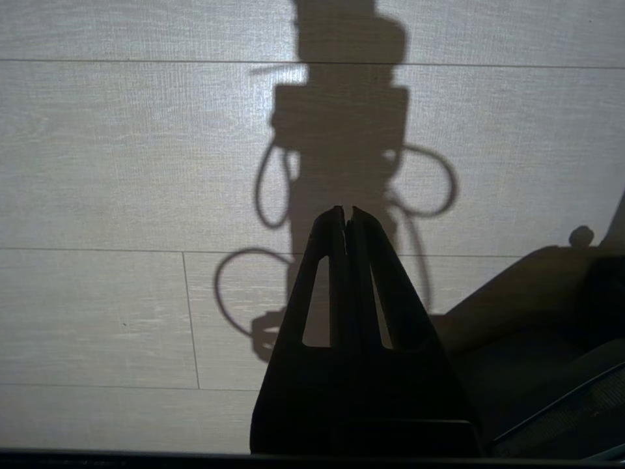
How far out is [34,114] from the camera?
0.418m

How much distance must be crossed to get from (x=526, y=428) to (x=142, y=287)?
40.9cm

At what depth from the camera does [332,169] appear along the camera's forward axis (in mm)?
437

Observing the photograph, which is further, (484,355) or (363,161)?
(484,355)

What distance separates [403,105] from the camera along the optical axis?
1.357ft

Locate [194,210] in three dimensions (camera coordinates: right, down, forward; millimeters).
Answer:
(-127, -25, 453)

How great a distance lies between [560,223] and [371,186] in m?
0.211

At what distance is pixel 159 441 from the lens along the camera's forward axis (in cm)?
58.6

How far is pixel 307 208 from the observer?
452mm

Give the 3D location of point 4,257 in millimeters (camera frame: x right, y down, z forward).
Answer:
(-354, 27, 478)

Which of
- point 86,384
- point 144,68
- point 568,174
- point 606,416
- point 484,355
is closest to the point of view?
point 606,416

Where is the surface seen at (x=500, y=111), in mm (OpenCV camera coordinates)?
(184, -121, 415)

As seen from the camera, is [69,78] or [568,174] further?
[568,174]

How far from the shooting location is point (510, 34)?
1.276 feet

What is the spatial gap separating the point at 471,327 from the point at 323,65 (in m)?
0.345

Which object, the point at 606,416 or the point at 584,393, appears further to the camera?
the point at 584,393

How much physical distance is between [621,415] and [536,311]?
240 millimetres

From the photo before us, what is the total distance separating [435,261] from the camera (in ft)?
1.562

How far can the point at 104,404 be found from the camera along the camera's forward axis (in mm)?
562

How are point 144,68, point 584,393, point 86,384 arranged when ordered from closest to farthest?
point 584,393
point 144,68
point 86,384

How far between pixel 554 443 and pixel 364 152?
29.2 cm

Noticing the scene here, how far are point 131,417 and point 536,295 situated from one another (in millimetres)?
546

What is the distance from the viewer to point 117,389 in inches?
21.71
